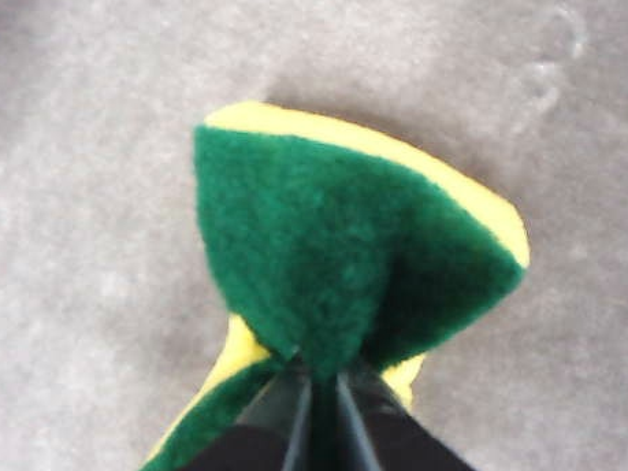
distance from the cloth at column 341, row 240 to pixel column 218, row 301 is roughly 4.0cm
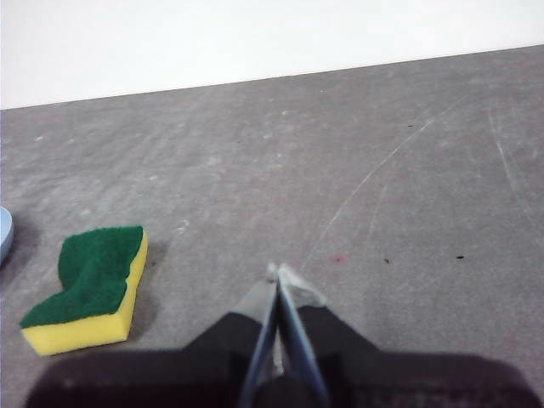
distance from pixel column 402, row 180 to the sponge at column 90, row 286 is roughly 29.3cm
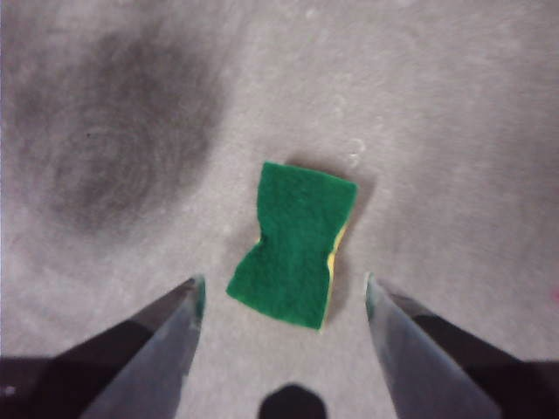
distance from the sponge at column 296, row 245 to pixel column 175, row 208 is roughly 11.2cm
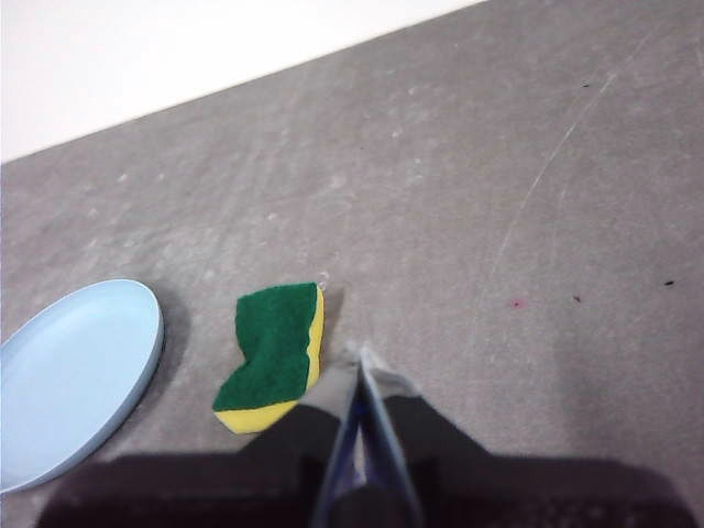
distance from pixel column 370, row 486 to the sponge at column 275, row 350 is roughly 25.8cm
